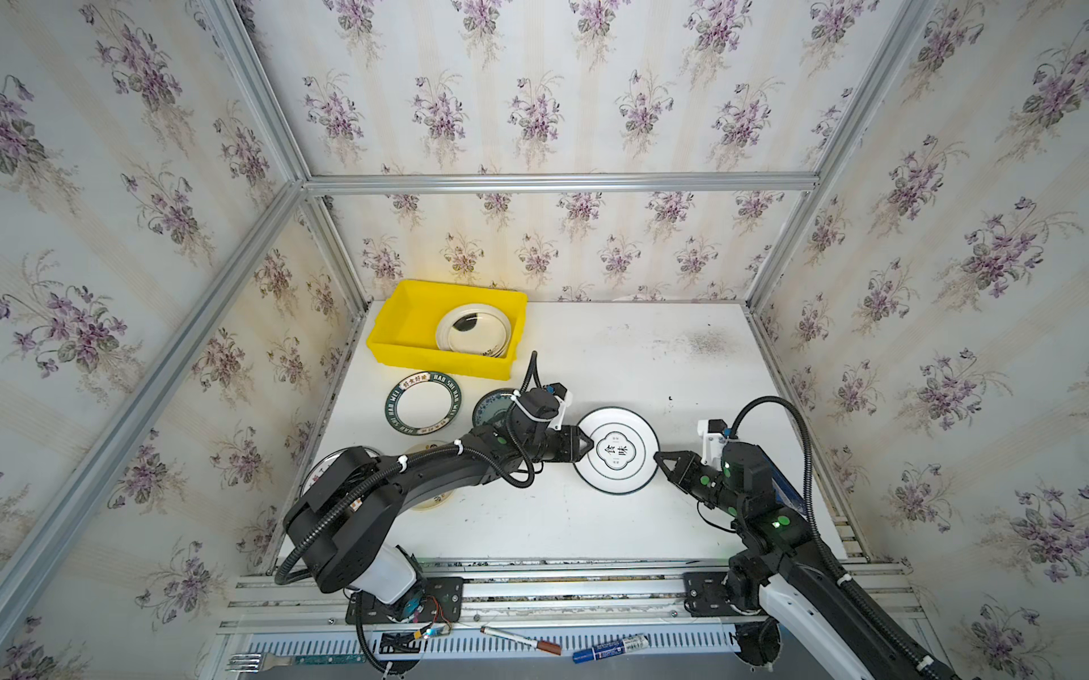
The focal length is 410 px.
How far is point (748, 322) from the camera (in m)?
1.234
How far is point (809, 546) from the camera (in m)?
0.564
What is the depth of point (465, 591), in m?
0.757
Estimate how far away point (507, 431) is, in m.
0.663
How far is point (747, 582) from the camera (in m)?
0.659
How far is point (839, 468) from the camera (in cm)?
95.2
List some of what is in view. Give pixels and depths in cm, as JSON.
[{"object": "yellow plastic bin", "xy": [460, 330], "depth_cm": 111.4}, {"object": "aluminium rail base", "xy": [564, 606], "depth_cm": 74.1}]
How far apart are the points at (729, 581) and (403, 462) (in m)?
0.573
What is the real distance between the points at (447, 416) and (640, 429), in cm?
44.3
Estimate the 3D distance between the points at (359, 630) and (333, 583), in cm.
37.0
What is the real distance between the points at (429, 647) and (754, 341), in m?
1.060
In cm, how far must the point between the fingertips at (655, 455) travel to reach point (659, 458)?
1.4
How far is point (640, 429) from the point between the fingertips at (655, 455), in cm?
6.0
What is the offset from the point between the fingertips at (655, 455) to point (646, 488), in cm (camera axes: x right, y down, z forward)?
-2.8, 5.3, -3.8
